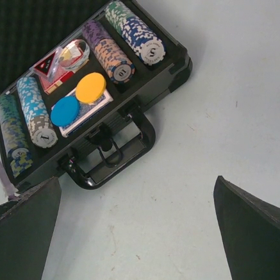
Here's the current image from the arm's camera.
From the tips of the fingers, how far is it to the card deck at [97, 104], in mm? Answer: 265
